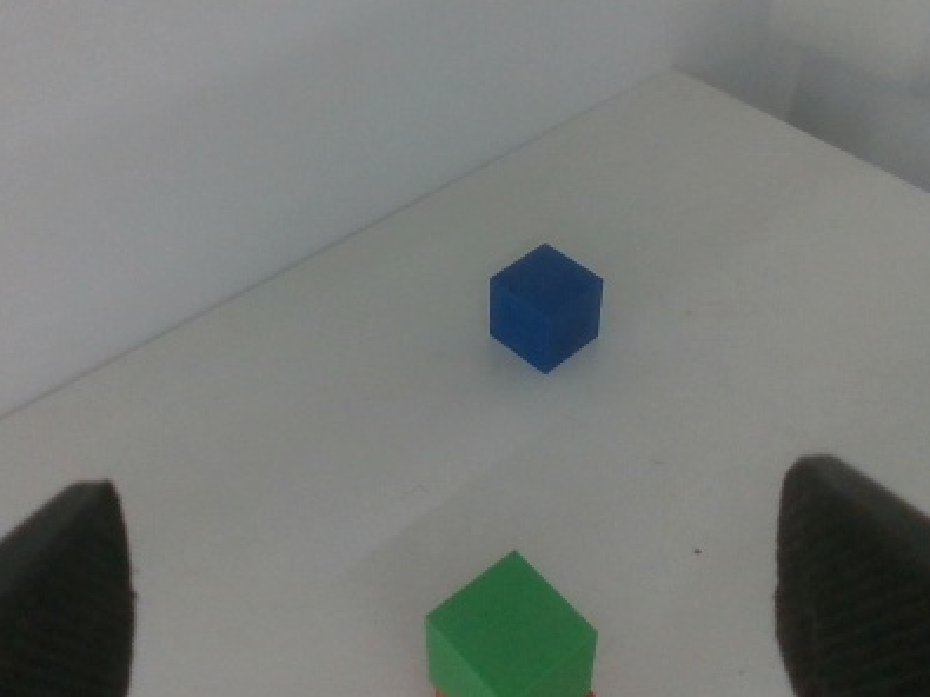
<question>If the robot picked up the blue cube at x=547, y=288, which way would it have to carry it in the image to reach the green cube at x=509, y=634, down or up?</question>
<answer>Down</answer>
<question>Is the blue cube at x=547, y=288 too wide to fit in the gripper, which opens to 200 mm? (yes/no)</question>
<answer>No</answer>
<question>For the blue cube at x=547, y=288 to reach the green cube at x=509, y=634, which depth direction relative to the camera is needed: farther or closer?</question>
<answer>Closer</answer>
